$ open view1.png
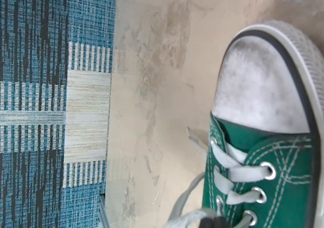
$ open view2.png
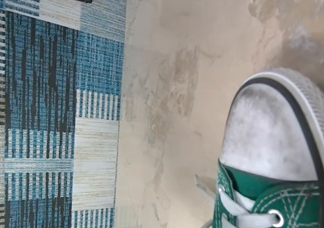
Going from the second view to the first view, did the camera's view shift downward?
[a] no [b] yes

[b] yes

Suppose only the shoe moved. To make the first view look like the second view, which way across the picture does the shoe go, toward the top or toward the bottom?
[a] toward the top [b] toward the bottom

[b] toward the bottom

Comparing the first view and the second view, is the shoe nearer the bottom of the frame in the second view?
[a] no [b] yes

[b] yes

